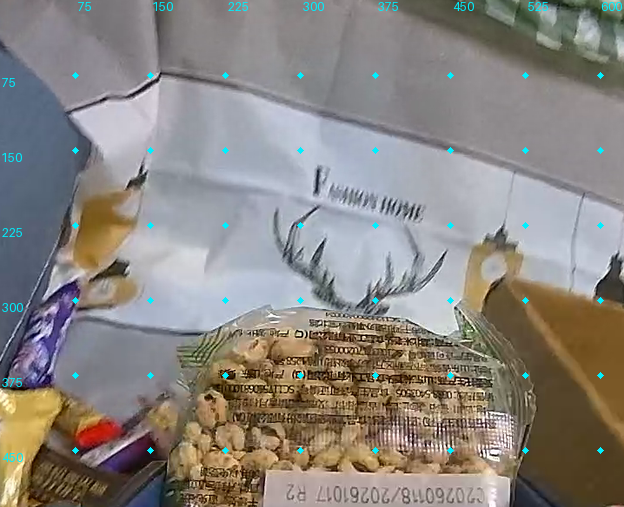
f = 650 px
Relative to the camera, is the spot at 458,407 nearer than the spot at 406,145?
Yes.

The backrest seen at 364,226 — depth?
64.7 centimeters.

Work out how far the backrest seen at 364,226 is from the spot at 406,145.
9.5 centimeters.

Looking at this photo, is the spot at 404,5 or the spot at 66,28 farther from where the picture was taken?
The spot at 404,5.

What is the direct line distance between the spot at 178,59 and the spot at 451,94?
27.9 centimeters.

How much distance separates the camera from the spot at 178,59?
56.6 centimeters.

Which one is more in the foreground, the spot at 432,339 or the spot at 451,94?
The spot at 432,339.

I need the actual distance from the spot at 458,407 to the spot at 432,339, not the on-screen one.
1.9 centimeters.

